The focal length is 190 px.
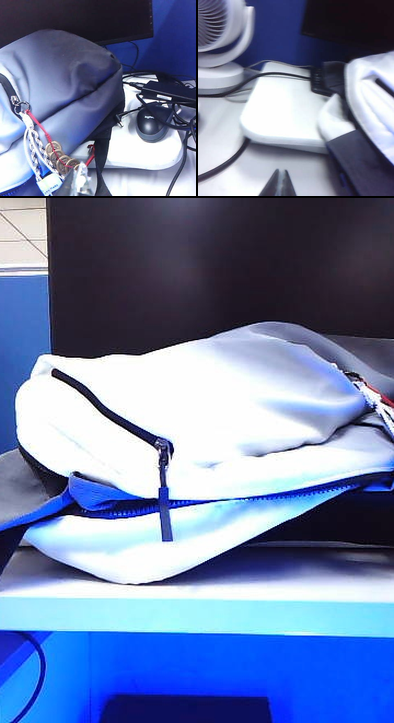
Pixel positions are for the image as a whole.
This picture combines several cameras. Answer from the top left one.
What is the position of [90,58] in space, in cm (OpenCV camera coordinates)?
(-1.3, -6.8, 32.5)

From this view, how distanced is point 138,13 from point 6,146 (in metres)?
0.434

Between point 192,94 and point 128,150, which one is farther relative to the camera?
point 192,94

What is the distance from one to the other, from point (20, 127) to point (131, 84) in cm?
34.3

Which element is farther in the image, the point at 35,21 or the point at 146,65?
the point at 146,65

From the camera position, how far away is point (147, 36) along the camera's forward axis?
511mm

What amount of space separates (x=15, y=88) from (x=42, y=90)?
44 mm

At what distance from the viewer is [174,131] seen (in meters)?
0.335

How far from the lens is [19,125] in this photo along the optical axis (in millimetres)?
271

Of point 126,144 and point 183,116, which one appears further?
point 183,116

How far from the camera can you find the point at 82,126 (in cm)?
29.5

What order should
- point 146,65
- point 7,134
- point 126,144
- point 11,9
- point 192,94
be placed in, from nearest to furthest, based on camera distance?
point 7,134 → point 126,144 → point 192,94 → point 11,9 → point 146,65

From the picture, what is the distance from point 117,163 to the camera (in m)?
0.307

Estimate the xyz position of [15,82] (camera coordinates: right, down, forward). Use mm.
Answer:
(-138, -26, 308)

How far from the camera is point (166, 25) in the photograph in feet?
2.037

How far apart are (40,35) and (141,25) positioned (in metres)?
0.268

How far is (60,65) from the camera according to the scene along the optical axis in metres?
0.325

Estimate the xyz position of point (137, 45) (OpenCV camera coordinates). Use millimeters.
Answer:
(142, -185, 665)

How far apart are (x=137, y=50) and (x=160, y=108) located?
36.8 centimetres

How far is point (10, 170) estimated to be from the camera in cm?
25.6

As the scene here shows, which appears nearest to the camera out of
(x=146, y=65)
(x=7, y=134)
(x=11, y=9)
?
(x=7, y=134)

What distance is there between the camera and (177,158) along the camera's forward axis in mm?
293

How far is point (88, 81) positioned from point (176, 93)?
24.2 cm
